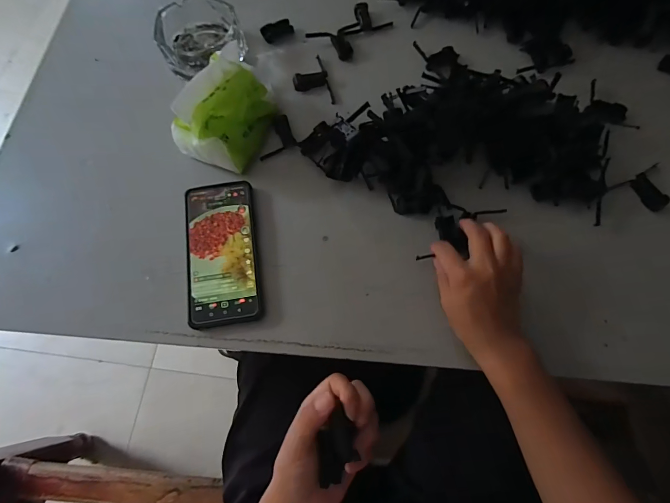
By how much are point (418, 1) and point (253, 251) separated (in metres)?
0.475

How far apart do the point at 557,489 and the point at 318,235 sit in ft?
1.100

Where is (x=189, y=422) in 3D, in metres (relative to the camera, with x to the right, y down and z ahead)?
(-0.359, 0.421, 0.867)

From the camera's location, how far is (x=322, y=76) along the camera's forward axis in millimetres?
495

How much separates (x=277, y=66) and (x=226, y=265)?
1.005 feet

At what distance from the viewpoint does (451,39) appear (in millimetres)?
522

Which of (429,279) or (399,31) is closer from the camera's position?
(429,279)

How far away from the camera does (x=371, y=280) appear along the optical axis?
1.323ft

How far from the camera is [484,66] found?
50.2 centimetres

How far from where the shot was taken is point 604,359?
384 millimetres

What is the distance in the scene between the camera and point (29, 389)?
2.920 feet

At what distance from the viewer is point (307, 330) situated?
0.386m

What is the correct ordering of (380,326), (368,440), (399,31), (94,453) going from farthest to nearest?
1. (94,453)
2. (399,31)
3. (380,326)
4. (368,440)

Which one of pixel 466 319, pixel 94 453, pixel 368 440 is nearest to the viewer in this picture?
pixel 368 440

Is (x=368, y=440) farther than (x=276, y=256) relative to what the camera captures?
No

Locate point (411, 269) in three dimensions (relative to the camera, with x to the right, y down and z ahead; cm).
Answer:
(8.8, 2.0, 40.2)

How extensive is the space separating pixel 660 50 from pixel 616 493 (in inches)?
23.69

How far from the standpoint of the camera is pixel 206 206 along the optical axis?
418 millimetres

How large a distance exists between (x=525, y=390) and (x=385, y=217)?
0.231 meters

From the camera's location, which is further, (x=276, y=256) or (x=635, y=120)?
(x=635, y=120)

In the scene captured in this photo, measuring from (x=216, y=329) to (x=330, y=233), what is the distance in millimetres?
168

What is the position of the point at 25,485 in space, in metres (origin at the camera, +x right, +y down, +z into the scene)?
(-0.501, 0.378, 0.567)

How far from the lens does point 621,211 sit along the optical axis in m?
0.428
